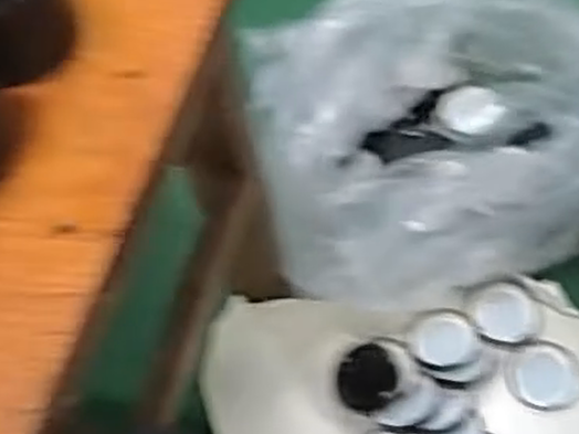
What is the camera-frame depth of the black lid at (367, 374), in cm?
82.7
